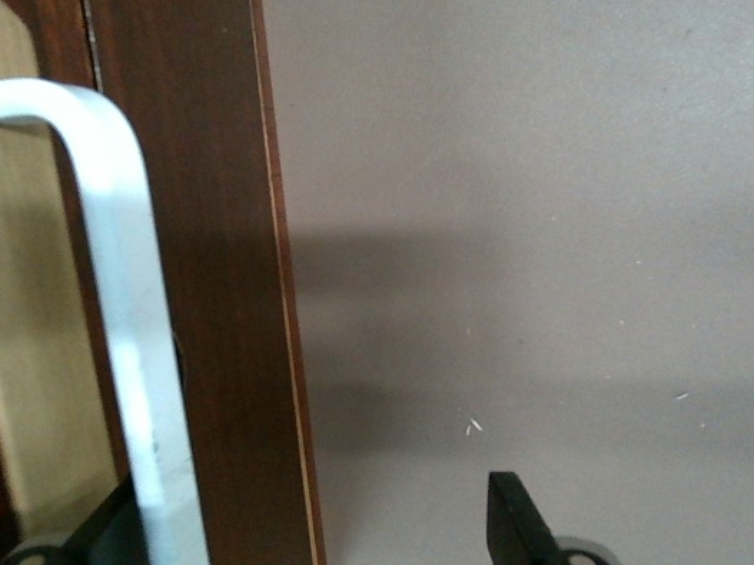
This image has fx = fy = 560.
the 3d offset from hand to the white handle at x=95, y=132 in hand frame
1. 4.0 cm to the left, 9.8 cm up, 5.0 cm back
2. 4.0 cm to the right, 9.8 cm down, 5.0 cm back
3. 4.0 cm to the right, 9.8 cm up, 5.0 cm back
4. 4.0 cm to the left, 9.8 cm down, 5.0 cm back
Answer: 1. 4.0 cm to the left, 9.8 cm up, 5.0 cm back
